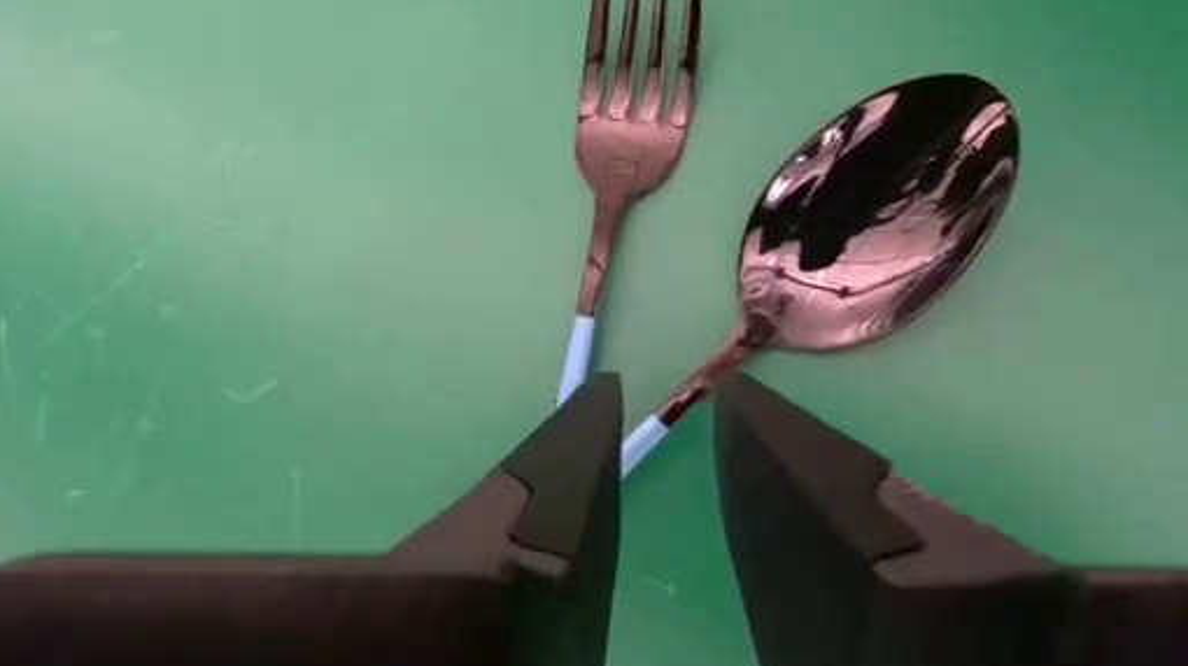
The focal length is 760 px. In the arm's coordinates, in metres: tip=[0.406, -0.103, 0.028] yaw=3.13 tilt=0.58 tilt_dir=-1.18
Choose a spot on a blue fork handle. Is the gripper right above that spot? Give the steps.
Blue fork handle: at (581, 341)
Going straight down, the gripper lands at: (697, 394)
Gap right in the picture ≈ -0.022 m
Gap up in the picture ≈ 0.010 m
Picture right, in the arm's axes = (cos(yaw), sin(yaw)) = (cos(3.13), sin(3.13)) = (-1.000, 0.012)
Picture up, in the arm's axes = (-sin(yaw), cos(yaw)) = (-0.012, -1.000)
Move = gap right × picture right + gap up × picture up = -0.022 × (-1.000, 0.012) + 0.010 × (-0.012, -1.000) = (0.022, -0.010) m
New position = tip + move = (0.406, -0.103) + (0.022, -0.010) = (0.428, -0.113) m
Length of the move = √(0.022² + (-0.010)²) = 0.024 m
Lined up (within 0.02 m)? 0.024 ≥ 0.02, so no
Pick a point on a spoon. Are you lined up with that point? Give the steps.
Spoon: at (881, 206)
Going straight down, the gripper lands at: (697, 394)
Gap right in the picture ≈ 0.033 m
Gap up in the picture ≈ 0.030 m
Picture right, in the arm's axes = (cos(yaw), sin(yaw)) = (cos(3.13), sin(3.13)) = (-1.000, 0.012)
Picture up, in the arm's axes = (-sin(yaw), cos(yaw)) = (-0.012, -1.000)
Move = gap right × picture right + gap up × picture up = 0.033 × (-1.000, 0.012) + 0.030 × (-0.012, -1.000) = (-0.033, -0.030) m
New position = tip + move = (0.406, -0.103) + (-0.033, -0.030) = (0.373, -0.133) m
Length of the move = √((-0.033)² + (-0.030)²) = 0.045 m
Lined up (within 0.02 m)? 0.045 ≥ 0.02, so no
